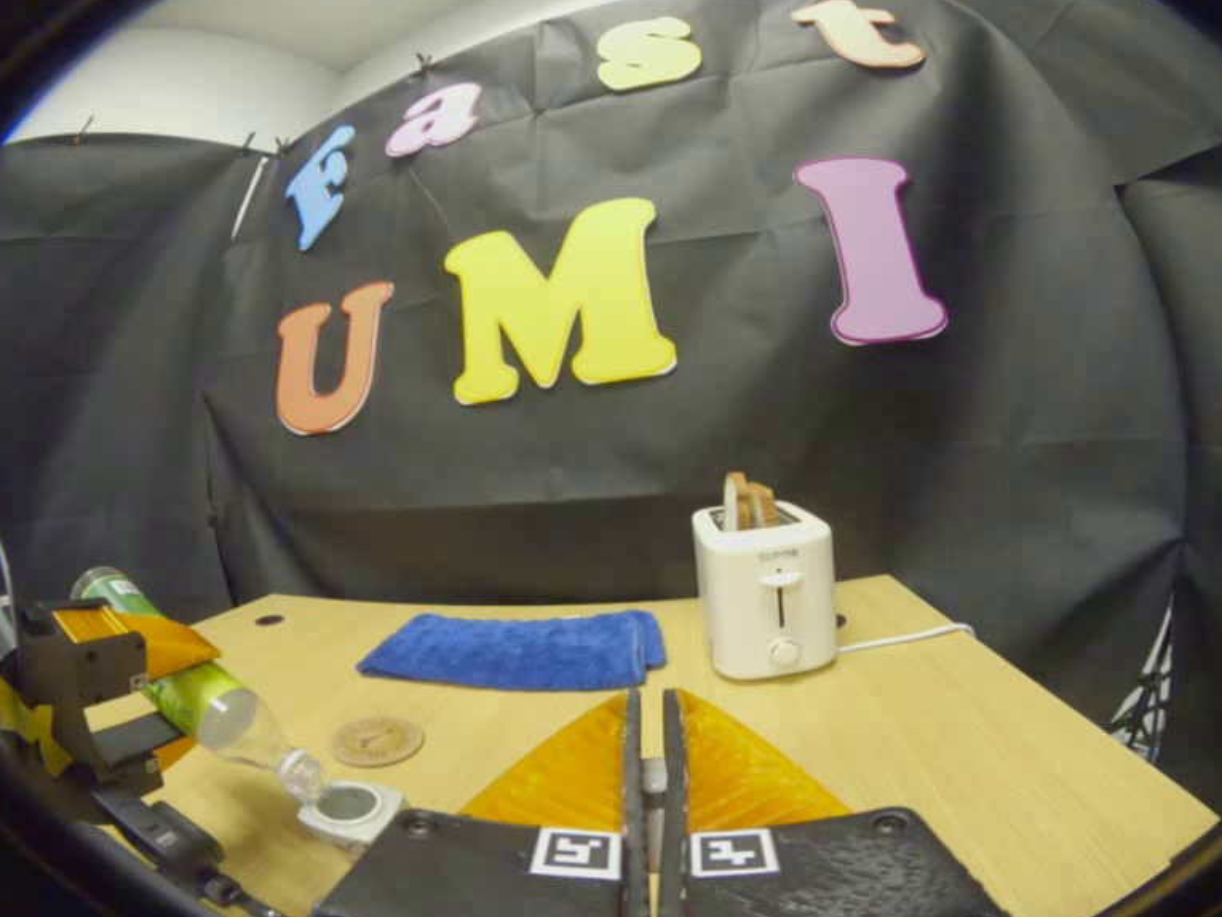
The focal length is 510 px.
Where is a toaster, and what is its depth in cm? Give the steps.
Position in the image: (761, 567)
Endpoints: (700, 596), (832, 583)
Apparent span = sqrt((832 - 700)**2 + (596 - 583)**2) = 133 px
Real span ~ 12.1 cm
Distance from the camera = focal length * real span / apparent span = 510 * 12.1 / 133 = 46.4 cm
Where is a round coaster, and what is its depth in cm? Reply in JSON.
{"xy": [377, 738], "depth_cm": 35.2}
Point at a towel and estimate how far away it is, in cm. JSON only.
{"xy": [464, 651], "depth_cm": 54.1}
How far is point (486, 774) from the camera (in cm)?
31.8
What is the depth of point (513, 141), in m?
0.747
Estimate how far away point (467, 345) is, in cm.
74.6
